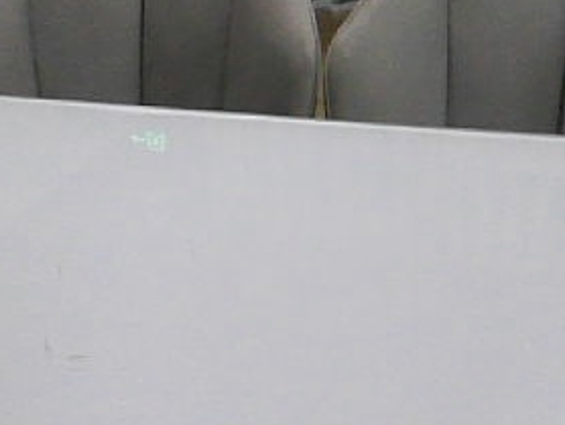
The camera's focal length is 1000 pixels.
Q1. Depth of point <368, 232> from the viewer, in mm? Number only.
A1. 701

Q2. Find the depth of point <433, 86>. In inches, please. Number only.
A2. 44.3

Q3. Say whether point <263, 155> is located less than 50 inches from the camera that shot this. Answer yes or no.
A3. Yes

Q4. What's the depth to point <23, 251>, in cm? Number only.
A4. 68.9

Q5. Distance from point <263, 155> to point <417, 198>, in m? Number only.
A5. 0.149

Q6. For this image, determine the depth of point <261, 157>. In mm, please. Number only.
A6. 830

